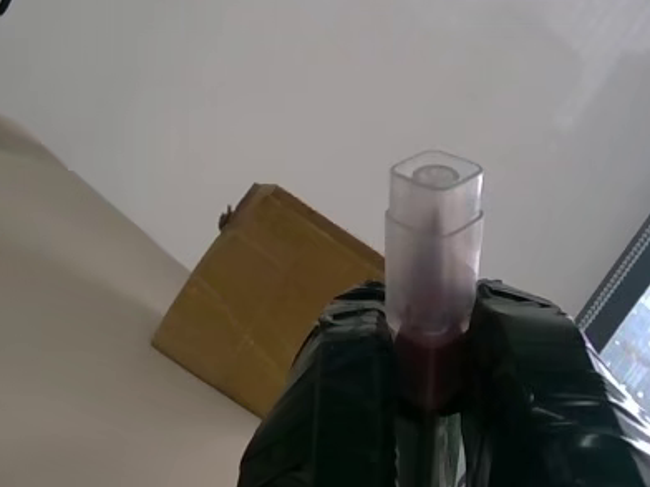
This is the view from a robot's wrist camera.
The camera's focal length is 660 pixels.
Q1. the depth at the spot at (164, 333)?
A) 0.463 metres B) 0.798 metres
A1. A

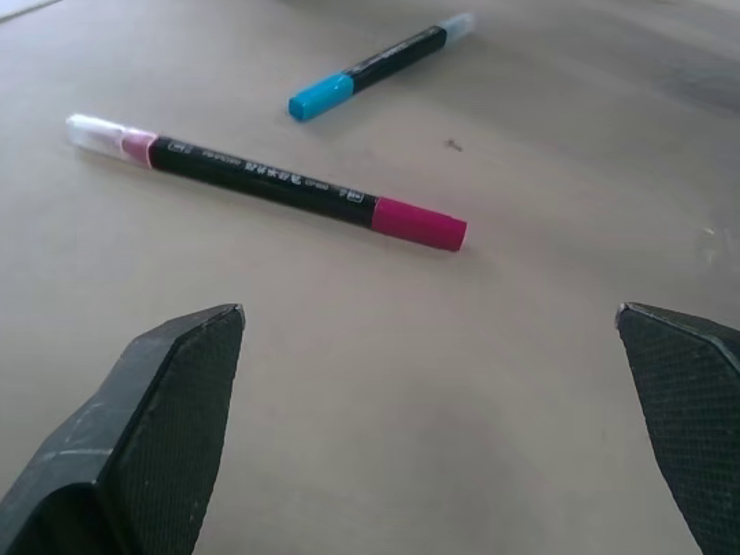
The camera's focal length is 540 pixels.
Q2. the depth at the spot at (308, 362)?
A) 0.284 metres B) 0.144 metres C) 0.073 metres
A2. B

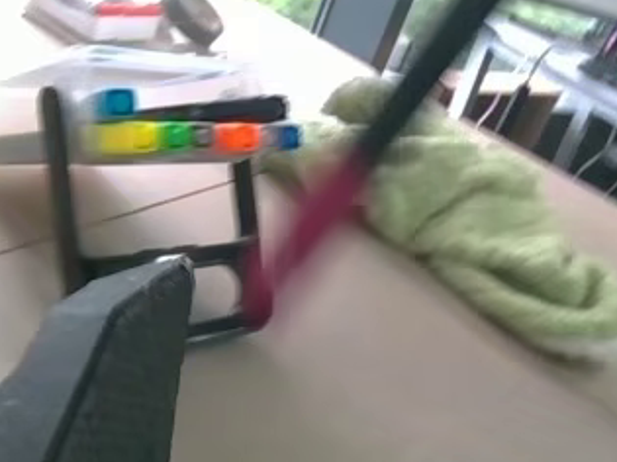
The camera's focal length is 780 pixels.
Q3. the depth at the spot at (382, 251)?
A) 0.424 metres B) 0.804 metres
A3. A

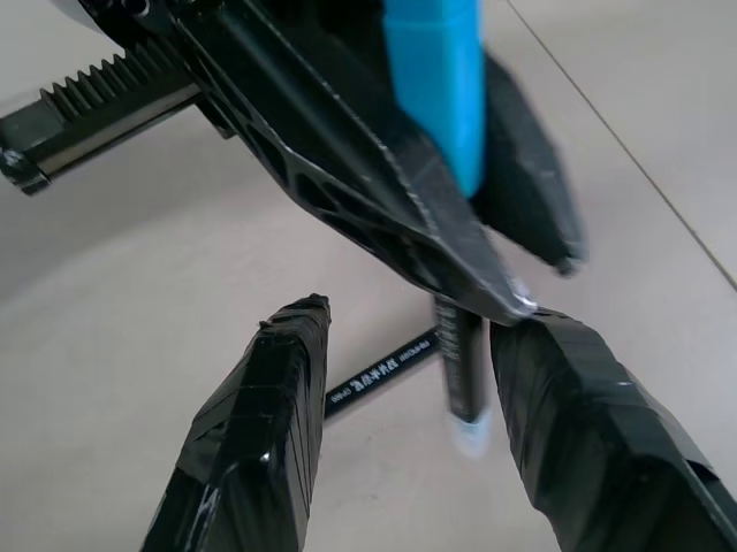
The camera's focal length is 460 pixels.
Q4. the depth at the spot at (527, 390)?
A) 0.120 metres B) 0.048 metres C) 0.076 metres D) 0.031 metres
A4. C

